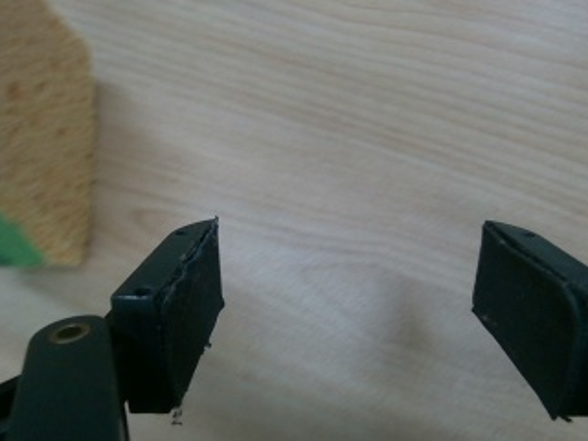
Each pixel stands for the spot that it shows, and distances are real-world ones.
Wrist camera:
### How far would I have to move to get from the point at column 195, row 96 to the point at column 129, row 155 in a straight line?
About 3.4 cm.

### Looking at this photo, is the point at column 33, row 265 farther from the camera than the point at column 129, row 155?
No.

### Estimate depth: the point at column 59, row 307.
About 12.9 cm.

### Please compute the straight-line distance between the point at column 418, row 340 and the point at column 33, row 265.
About 12.1 cm.

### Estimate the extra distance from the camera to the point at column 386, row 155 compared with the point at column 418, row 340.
About 2.2 cm.

